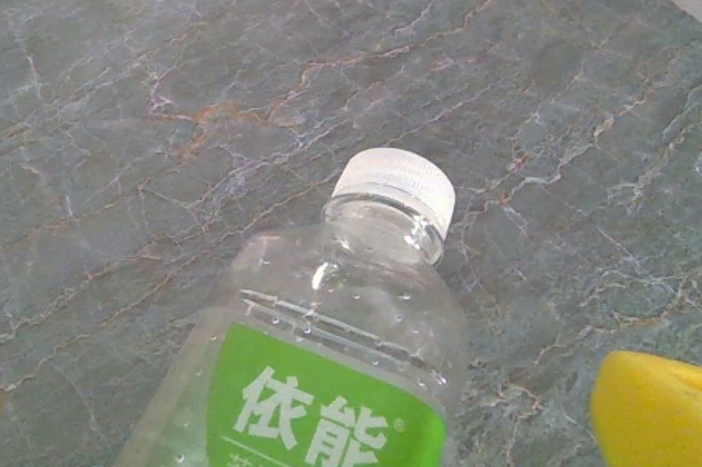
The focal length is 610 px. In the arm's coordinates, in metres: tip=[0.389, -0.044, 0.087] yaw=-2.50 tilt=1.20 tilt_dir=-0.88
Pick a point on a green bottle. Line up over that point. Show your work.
Green bottle: pixel (334, 390)
Going straight down, the gripper lands at: (304, 412)
Offset right in the picture ≈ 0.004 m
Offset up in the picture ≈ 0.004 m
Picture right, in the arm's axes = (cos(yaw), sin(yaw)) = (cos(-2.50), sin(-2.50)) = (-0.801, -0.598)
Picture up, in the arm's axes = (-sin(yaw), cos(yaw)) = (0.598, -0.801)
Move = offset right × picture right + offset up × picture up = 0.004 × (-0.801, -0.598) + 0.004 × (0.598, -0.801) = (-0.001, -0.006) m
Goal = tip + move = (0.389, -0.044) + (-0.001, -0.006) = (0.388, -0.050) m
Distance to move = √((-0.001)² + (-0.006)²) = 0.006 m
Lined up before moving (within 0.02 m)? 0.006 < 0.02, so yes
